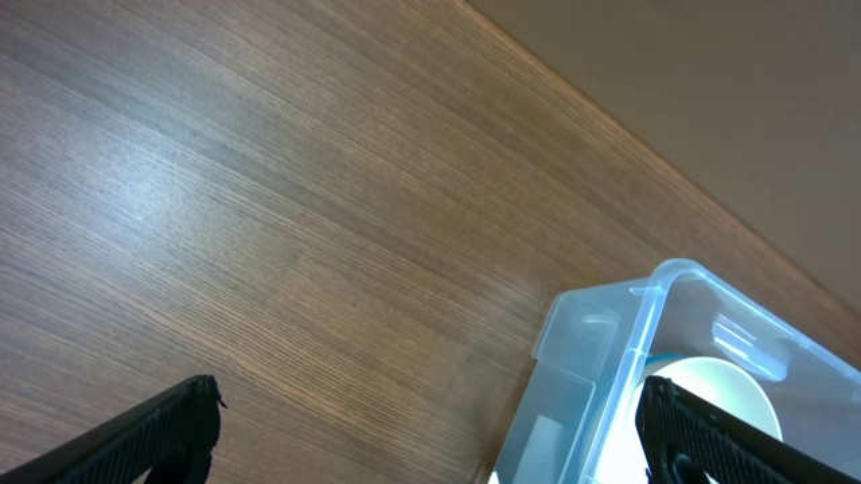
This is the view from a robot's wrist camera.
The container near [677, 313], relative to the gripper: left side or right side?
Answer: Pretty sure it's right.
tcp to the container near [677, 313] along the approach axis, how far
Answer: Something like 209 mm.
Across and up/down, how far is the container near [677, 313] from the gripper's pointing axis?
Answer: Shift 191 mm to the right and 126 mm down.
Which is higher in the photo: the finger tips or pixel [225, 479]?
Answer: The finger tips are higher in the photo.
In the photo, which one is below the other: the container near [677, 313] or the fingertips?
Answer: The fingertips appear below the container near [677, 313] in the photo.
